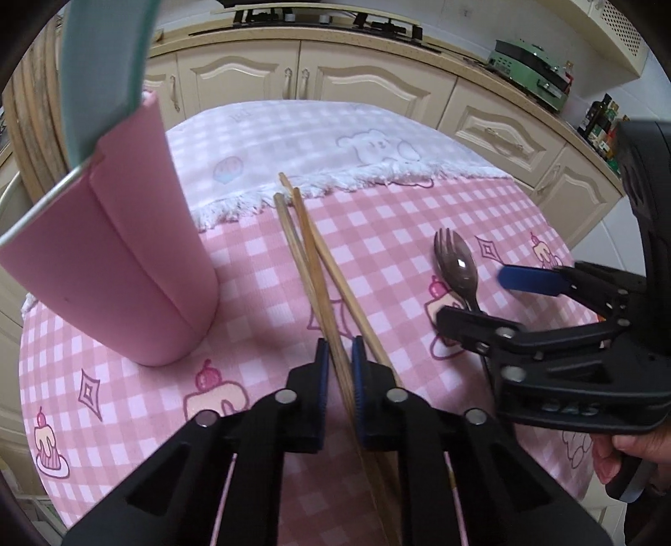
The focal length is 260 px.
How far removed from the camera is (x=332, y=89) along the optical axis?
1.822 feet

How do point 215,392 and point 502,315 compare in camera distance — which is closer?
point 215,392

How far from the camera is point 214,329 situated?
0.415ft

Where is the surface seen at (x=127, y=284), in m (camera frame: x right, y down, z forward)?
(-0.068, 0.001, 0.063)

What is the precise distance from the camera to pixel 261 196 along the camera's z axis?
0.572 feet

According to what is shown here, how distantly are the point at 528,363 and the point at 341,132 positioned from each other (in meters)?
0.255

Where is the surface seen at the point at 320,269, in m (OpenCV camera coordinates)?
(-0.010, -0.007, 0.150)

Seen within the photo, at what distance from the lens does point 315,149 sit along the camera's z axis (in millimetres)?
213

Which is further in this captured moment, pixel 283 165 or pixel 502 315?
pixel 283 165

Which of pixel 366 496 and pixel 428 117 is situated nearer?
pixel 366 496

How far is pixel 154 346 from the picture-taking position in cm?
9.4

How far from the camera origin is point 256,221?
166mm

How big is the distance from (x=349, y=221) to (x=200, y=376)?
136 millimetres

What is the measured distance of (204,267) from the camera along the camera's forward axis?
0.377 ft

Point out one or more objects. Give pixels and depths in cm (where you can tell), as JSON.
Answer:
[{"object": "pink holder", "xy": [113, 261]}, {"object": "teal handle", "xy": [105, 63]}, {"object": "pink checked tablecloth", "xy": [378, 219], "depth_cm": 18.3}, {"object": "white fringed cloth", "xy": [319, 143], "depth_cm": 22.0}]

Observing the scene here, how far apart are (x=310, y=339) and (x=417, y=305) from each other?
2.67 inches

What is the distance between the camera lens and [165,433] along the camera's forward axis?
0.305ft

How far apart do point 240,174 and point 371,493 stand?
0.230m
